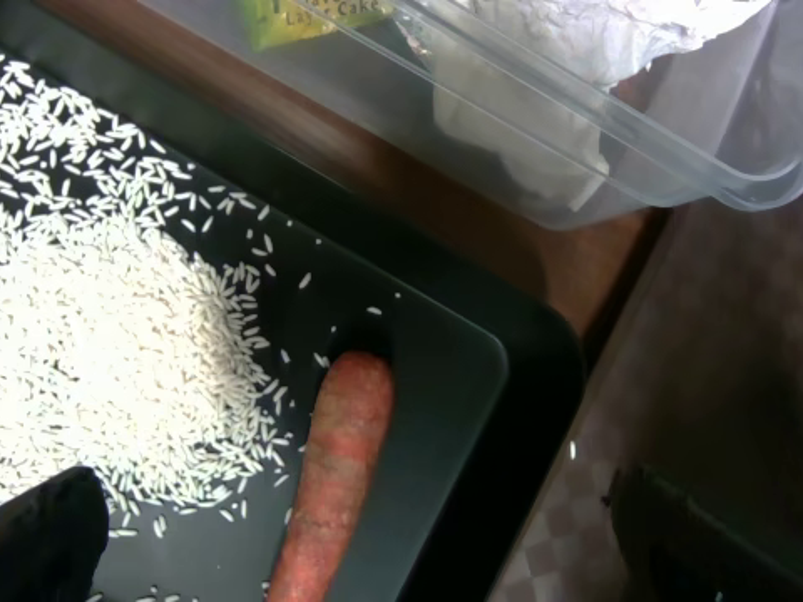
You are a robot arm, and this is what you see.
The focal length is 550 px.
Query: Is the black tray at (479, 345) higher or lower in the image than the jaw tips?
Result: higher
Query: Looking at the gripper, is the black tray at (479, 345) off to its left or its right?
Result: right
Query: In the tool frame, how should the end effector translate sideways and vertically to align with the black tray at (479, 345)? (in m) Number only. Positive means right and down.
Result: (0.051, 0.042)
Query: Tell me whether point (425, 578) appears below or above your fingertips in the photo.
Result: below
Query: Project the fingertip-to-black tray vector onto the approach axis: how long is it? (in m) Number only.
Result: 0.122
